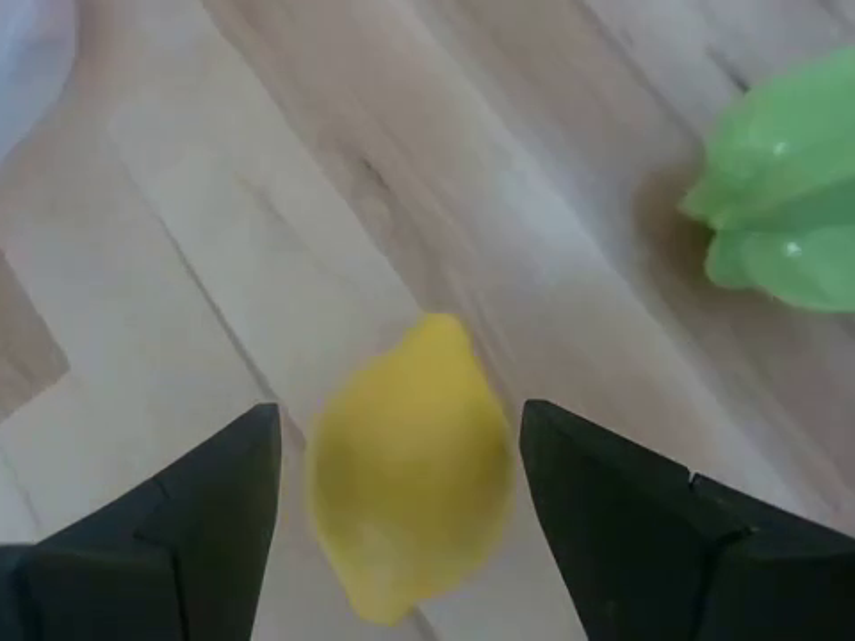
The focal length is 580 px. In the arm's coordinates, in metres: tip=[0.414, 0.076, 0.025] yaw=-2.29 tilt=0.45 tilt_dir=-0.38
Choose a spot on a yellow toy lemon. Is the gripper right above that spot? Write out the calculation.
Yellow toy lemon: pixel (410, 467)
Where the gripper would land: (406, 419)
Offset right in the image: about 0.001 m
Offset up in the image: about -0.009 m
Image right, in the arm's axes = (cos(yaw), sin(yaw)) = (cos(-2.29), sin(-2.29)) = (-0.659, -0.752)
Image up, in the arm's axes = (-sin(yaw), cos(yaw)) = (0.752, -0.659)
Move = offset right * image right + offset up * image up = 0.001 * (-0.659, -0.752) + (-0.009) * (0.752, -0.659) = (-0.007, 0.005) m
Target = tip + move = (0.414, 0.076) + (-0.007, 0.005) = (0.407, 0.081) m
Distance to move = sqrt((-0.007)^2 + 0.005^2) = 0.009 m
Lined up (within 0.02 m)? 0.009 < 0.02, so yes
